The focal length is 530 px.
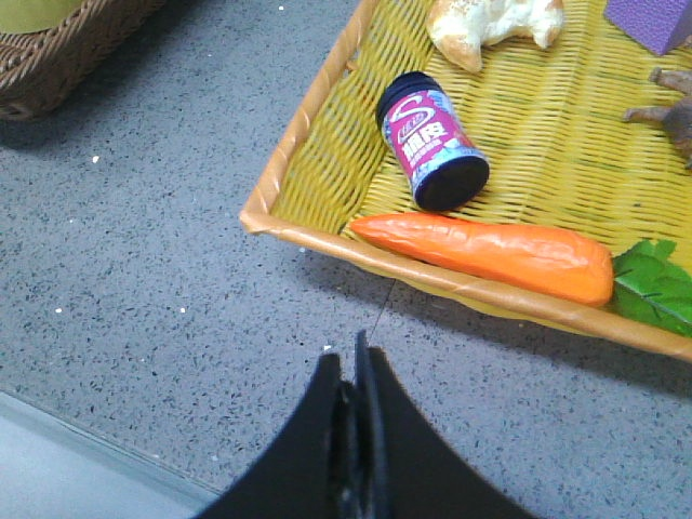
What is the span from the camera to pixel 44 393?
288 mm

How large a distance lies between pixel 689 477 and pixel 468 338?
0.392ft

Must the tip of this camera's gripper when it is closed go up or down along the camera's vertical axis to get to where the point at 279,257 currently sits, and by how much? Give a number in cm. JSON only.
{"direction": "up", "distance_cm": 2.5}

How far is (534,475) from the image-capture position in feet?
0.85

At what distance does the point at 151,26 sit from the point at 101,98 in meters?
0.10

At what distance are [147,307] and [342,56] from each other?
19.9 cm

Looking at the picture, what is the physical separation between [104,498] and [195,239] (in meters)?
0.15

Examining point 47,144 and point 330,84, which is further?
point 47,144

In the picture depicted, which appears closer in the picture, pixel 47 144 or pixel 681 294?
pixel 681 294

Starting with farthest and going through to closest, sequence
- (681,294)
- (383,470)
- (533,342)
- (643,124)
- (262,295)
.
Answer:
(643,124), (262,295), (533,342), (681,294), (383,470)

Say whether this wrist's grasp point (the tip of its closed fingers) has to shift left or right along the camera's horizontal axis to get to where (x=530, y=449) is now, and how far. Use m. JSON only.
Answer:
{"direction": "right", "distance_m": 0.090}

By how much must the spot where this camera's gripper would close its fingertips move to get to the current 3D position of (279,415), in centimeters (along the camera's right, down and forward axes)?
(-3.6, 5.6, 16.1)

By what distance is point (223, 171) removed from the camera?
1.227 feet

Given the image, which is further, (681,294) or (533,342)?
(533,342)

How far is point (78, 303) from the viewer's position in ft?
1.04

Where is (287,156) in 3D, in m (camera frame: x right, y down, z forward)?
(-0.030, -0.049, 0.289)

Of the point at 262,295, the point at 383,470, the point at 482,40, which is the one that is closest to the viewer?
the point at 383,470

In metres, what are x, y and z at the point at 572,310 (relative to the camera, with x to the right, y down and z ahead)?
(0.100, 0.028, 0.232)

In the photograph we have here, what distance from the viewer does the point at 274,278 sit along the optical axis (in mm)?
324

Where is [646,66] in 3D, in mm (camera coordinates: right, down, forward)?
(228, -136, 404)

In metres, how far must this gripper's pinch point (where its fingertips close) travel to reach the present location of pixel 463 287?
0.13

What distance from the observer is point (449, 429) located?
27.1 cm

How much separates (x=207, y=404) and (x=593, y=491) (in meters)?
0.19

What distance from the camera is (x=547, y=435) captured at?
26.8 cm

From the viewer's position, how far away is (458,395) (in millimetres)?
281

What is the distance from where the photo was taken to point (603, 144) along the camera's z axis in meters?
0.37

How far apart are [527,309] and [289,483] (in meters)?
0.19
